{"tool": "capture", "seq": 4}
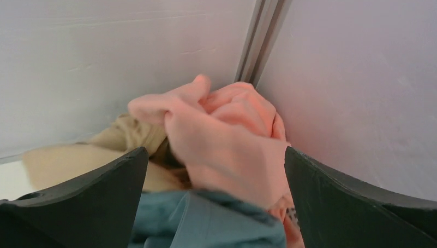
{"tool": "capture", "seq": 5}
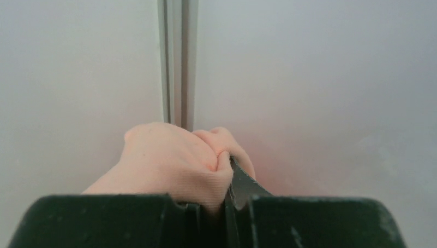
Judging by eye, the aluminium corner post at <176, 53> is 26.4 cm from the camera.
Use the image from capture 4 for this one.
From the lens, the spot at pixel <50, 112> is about 34.0 cm away.
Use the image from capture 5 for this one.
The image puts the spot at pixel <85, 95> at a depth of 23.8 cm.
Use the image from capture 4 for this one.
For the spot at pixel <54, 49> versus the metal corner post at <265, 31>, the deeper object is the metal corner post at <265, 31>.
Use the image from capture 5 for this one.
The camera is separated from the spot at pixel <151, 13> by 23.2 cm.
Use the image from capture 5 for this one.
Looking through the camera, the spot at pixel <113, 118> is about 26.8 cm away.
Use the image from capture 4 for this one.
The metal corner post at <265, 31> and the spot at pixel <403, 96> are 18.8 cm apart.
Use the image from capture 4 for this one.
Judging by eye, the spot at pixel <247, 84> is 35.2 cm from the camera.
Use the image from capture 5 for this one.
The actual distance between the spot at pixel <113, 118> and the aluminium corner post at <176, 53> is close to 10.3 cm.
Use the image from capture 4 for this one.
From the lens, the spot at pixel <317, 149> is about 26.9 cm away.
